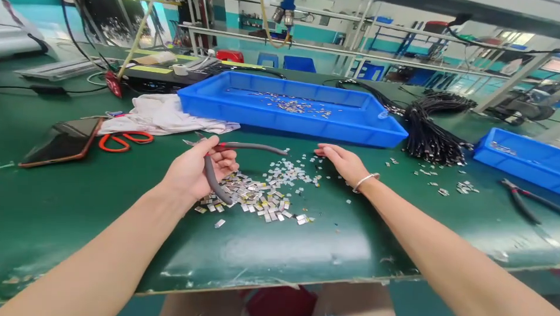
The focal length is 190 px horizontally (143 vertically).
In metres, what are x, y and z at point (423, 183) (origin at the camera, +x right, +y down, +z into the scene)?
(0.317, 0.076, 0.383)

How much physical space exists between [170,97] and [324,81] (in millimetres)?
776

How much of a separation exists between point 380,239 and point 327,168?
0.19 metres

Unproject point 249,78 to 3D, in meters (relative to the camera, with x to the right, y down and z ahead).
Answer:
(-0.107, -0.384, 0.676)

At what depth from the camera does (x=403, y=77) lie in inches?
145.95

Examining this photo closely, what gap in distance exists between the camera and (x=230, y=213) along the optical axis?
0.965ft

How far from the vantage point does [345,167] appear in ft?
1.05

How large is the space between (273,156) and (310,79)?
0.78 meters

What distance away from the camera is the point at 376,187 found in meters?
0.29

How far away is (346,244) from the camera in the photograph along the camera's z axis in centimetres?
26.5

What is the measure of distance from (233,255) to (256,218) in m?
0.06

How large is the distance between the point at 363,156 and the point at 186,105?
0.45 meters

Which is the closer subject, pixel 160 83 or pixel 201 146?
pixel 201 146

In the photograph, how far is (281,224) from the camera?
283 mm

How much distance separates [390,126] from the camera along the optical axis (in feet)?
1.59

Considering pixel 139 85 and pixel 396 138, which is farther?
pixel 139 85

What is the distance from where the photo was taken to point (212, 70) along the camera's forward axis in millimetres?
848

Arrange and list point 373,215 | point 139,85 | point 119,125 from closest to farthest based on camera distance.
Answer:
point 373,215, point 119,125, point 139,85

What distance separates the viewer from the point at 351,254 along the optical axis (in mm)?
255

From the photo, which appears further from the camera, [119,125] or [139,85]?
[139,85]

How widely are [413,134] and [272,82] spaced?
1.766ft

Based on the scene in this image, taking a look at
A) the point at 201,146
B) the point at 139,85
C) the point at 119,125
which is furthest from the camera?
the point at 139,85

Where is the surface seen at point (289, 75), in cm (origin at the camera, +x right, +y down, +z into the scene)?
(5.1, -57.3, 94.8)
